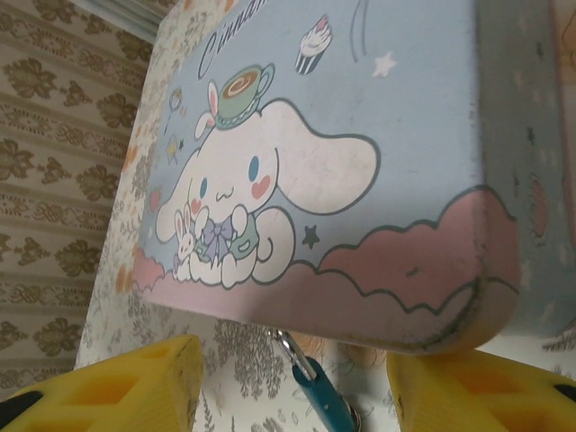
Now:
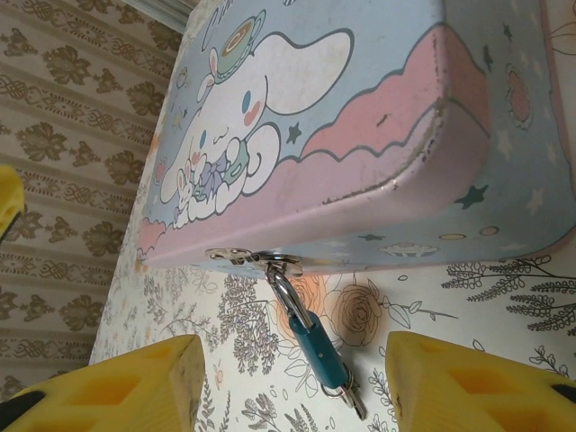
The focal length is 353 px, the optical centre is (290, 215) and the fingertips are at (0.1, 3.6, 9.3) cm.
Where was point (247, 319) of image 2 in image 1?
[248, 341]
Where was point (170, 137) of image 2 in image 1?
[164, 165]
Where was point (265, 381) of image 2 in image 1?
[271, 405]
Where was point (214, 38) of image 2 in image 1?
[213, 69]
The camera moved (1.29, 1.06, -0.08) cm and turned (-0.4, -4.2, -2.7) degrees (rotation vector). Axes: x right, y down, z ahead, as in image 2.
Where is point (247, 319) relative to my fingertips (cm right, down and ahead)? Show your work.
In image 1: (248, 341)
Lens distortion: small
With the camera's turn undone = (248, 341) rotated by (0.4, 4.2, 2.7) degrees = (268, 336)
Shift in x = 268 - 247 = 21 px
Pixels from centre = 268 - 290 = -22 px
Depth = (focal length * move right - pixels from centre * move ahead) / shift = (353 * 1.29 - (-22) * (-0.08)) / 21 = (455.37 - 1.76) / 21 = 453.61 / 21 = 21.6 cm
Right of the camera = (x - centre x) * depth / focal length = (247 - 290) * 21.6 / 353 = -2.6 cm
Down from the camera = (y - centre y) * depth / focal length = (319 - 215) * 21.6 / 353 = 6.4 cm
Offset = (right, down, depth) - fingertips = (-2.6, 6.4, 21.6) - (0.1, 3.6, 9.3) = (-2.7, 2.8, 12.3) cm
Between the fingers? no
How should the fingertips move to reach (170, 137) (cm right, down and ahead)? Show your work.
In image 1: (164, 165)
Lens distortion: small
With the camera's turn undone = (164, 165) rotated by (0.4, 4.2, 2.7) degrees = (195, 158)
Shift in x = 195 - 170 = 25 px
Pixels from centre = 195 - 290 = -95 px
Depth = (focal length * move right - pixels from centre * move ahead) / shift = (353 * 1.29 - (-95) * (-0.08)) / 25 = (455.37 - 7.6) / 25 = 447.77 / 25 = 17.9 cm
Right of the camera = (x - centre x) * depth / focal length = (170 - 290) * 17.9 / 353 = -6.1 cm
Down from the camera = (y - centre y) * depth / focal length = (137 - 215) * 17.9 / 353 = -4.0 cm
Offset = (right, down, depth) - fingertips = (-6.1, -4.0, 17.9) - (0.1, 3.6, 9.3) = (-6.2, -7.6, 8.6) cm
Between the fingers? no
